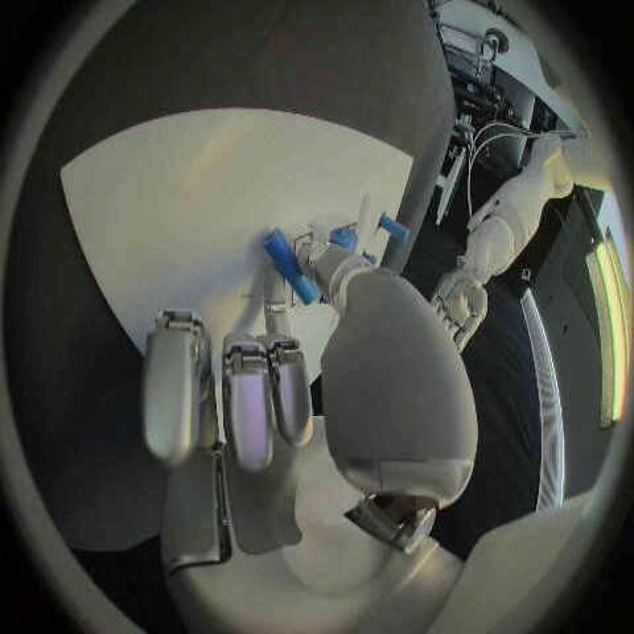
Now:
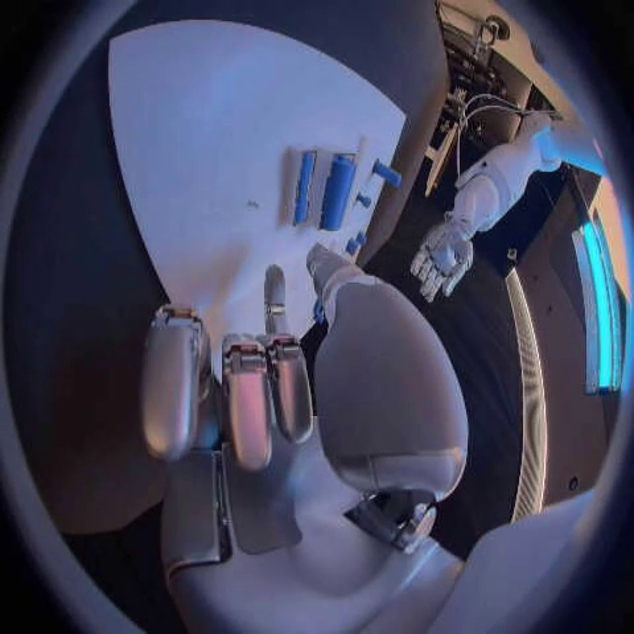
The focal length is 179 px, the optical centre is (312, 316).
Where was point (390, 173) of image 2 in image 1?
[396, 228]
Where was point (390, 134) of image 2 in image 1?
[396, 183]
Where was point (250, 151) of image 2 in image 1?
[232, 252]
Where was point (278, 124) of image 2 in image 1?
[261, 216]
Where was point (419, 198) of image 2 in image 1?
[430, 231]
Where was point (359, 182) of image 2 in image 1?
[363, 244]
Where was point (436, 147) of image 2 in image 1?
[446, 174]
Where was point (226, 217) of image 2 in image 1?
[215, 318]
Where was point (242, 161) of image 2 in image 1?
[225, 265]
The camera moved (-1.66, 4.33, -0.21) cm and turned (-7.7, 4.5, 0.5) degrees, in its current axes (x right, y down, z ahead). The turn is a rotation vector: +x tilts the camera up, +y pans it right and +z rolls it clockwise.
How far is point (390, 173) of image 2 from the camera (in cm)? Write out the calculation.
Same point in image 1: (396, 228)
Lens distortion: too large to triangulate
Estimated depth ≈ 21.5 cm
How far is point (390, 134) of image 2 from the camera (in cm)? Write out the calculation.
Same point in image 1: (396, 183)
Lens distortion: too large to triangulate
Estimated depth ≈ 21.6 cm
